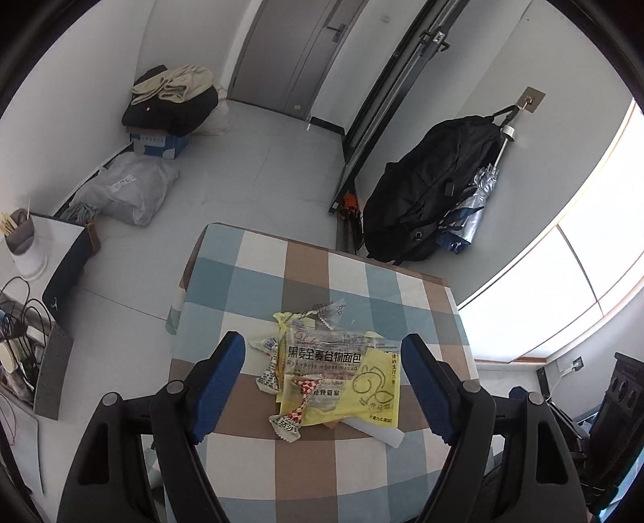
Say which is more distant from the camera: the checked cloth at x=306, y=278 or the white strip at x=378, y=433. the checked cloth
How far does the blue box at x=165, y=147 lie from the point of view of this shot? 36.6 in
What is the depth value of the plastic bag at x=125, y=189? 24.2 in
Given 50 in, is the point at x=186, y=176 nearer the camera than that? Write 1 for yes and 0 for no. 1
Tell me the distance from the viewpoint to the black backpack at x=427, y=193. 19.5 in
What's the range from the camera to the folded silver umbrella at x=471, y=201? 17.2 in
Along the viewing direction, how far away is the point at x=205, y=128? 45.9 in
